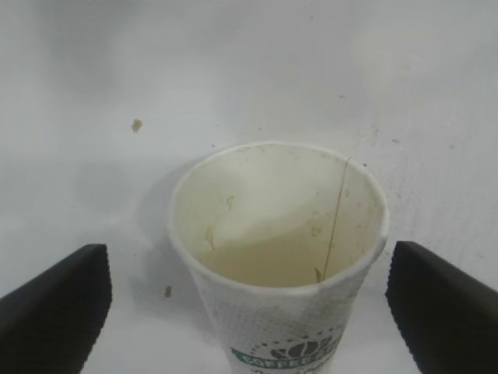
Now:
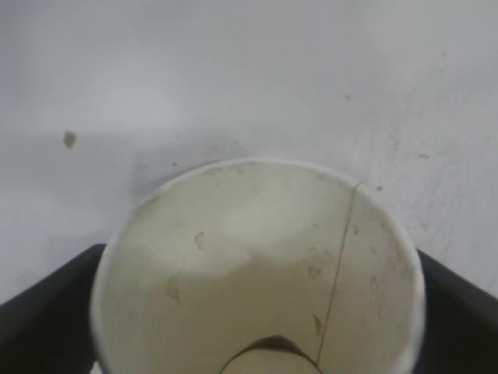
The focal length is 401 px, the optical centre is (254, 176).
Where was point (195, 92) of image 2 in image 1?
[232, 91]
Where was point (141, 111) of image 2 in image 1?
[192, 104]
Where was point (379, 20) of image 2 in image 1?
[361, 42]
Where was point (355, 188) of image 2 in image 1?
[347, 161]
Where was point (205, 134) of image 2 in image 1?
[237, 122]
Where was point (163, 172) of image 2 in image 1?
[205, 151]
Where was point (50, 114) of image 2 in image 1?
[125, 107]
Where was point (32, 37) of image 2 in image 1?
[119, 50]
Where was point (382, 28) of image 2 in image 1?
[363, 47]
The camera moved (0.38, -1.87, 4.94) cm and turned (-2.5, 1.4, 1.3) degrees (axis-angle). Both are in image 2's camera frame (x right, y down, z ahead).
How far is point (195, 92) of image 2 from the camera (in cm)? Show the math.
In image 1: (232, 91)
Lens distortion: small
Without the rotation = (232, 91) rotated by (2.5, -1.4, -1.3) degrees = (220, 73)
Disparity in x = 220 - 195 = 25 px
Pixels from centre = 220 - 254 = -34 px
Depth = (focal length * move right - pixels from centre * move ahead) / disparity = (401 * 0.38 - (-34) * 4.94) / 25 = (152.38 - (-167.96)) / 25 = 320.34 / 25 = 12.8 cm
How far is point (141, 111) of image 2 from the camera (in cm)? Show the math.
In image 1: (192, 104)
Lens distortion: small
Without the rotation = (192, 104) rotated by (2.5, -1.4, -1.3) degrees = (179, 87)
Disparity in x = 179 - 141 = 38 px
Pixels from centre = 179 - 254 = -75 px
Depth = (focal length * move right - pixels from centre * move ahead) / disparity = (401 * 0.38 - (-75) * 4.94) / 38 = (152.38 - (-370.5)) / 38 = 522.88 / 38 = 13.8 cm
